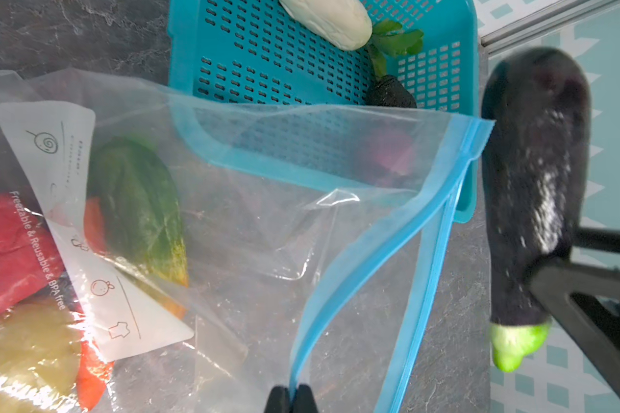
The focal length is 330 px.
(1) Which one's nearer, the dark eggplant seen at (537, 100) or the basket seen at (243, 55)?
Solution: The dark eggplant sits closer.
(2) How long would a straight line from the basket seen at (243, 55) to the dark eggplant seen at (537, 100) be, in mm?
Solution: Best guess: 261 mm.
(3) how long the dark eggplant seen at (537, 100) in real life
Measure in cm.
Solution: I'd put the dark eggplant seen at (537, 100) at 13.5 cm.
